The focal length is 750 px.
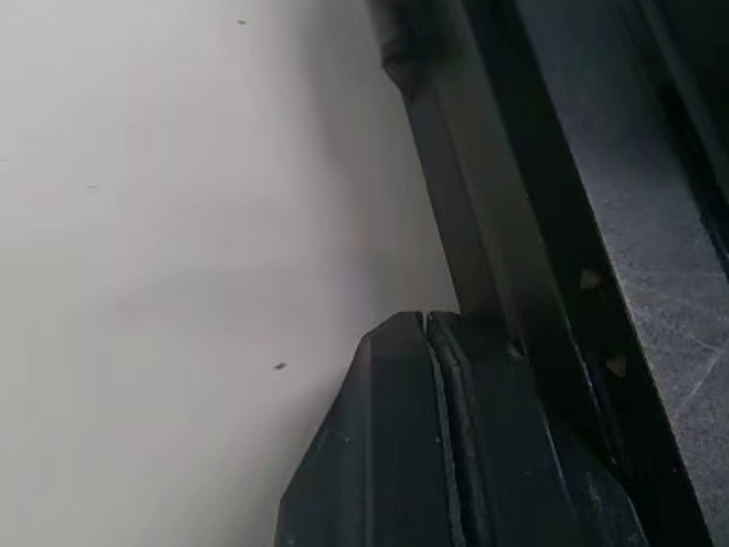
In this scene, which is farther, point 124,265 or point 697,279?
point 124,265

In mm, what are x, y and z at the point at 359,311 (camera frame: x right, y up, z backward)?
(-1, -5, -101)

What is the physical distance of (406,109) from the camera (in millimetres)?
113

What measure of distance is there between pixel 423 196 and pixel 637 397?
0.164 feet

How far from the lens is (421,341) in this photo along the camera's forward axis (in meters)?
0.084

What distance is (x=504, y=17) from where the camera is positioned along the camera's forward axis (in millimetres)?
87

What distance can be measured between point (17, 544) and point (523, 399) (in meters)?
0.059

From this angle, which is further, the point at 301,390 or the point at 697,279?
the point at 301,390

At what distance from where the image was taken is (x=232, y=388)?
0.306 feet

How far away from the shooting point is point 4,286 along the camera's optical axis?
9.5 cm

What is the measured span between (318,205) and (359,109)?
0.062 ft

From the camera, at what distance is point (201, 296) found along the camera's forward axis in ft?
0.322

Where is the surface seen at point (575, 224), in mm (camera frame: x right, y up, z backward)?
(21, 5, -74)

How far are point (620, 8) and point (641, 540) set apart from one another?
0.057 meters

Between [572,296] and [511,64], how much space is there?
2.9 cm

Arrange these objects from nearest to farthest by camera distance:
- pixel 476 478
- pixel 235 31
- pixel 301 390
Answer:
pixel 476 478
pixel 301 390
pixel 235 31

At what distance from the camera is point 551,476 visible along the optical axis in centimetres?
6.8

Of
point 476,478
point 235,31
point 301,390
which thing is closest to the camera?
point 476,478

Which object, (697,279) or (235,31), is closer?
(697,279)

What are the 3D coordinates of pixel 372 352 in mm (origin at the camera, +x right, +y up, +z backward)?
(1, -9, -80)

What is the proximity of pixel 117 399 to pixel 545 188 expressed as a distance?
0.186 ft

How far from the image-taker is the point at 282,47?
0.118 metres

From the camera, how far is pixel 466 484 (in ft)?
0.213
